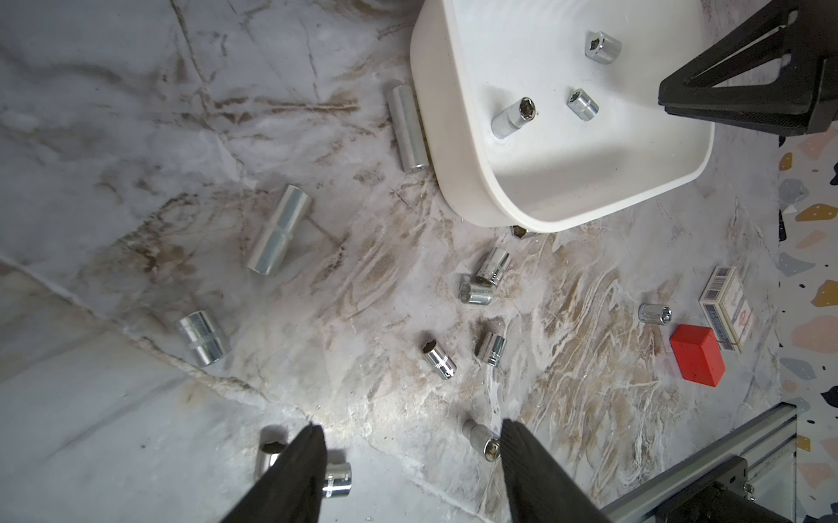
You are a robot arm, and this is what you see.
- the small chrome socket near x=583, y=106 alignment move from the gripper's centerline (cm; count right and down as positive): (+14.8, -9.3)
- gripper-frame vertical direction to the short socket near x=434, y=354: down
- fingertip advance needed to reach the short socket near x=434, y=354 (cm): 8.9
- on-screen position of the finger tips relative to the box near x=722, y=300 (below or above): below
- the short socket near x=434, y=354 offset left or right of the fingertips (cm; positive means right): +1.4
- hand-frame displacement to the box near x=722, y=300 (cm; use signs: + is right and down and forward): (+36.7, +9.7, +23.5)
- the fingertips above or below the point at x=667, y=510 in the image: above
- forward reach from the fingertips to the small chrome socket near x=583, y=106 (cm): 22.9
